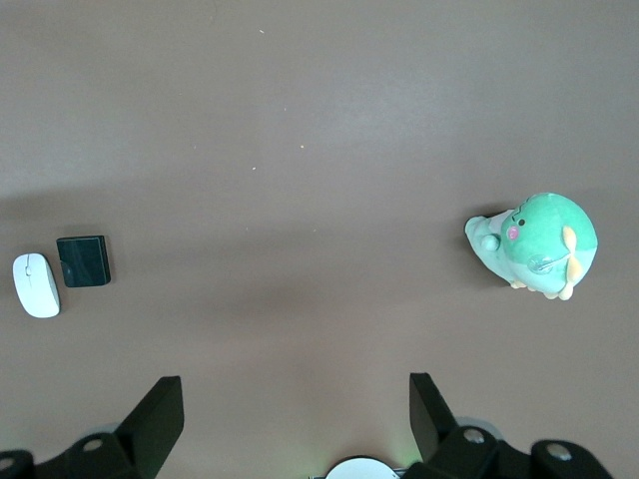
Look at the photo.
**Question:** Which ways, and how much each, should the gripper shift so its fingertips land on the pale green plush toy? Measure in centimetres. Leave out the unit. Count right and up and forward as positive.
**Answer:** [27.0, 2.2, 28.8]

